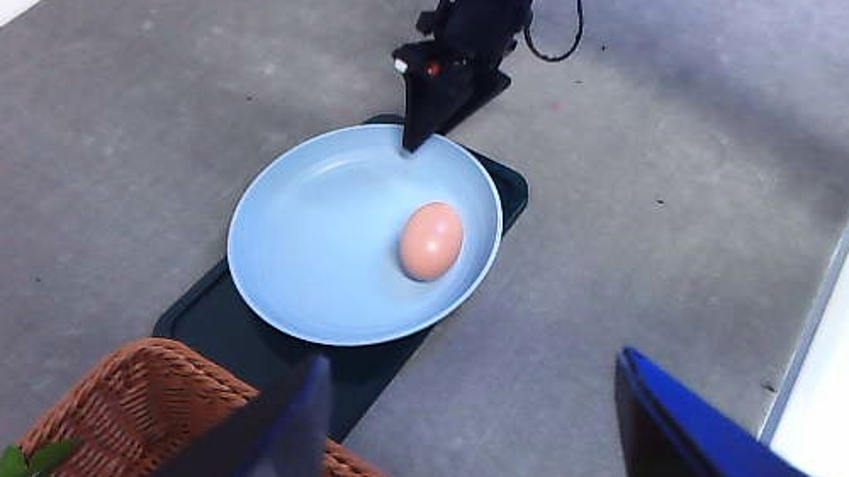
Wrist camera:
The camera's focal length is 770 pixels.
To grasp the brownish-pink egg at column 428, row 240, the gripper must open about 4.4 centimetres.
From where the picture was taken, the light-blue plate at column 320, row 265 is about 58.0 centimetres away.
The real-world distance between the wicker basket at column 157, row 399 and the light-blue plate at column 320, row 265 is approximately 14.6 centimetres.
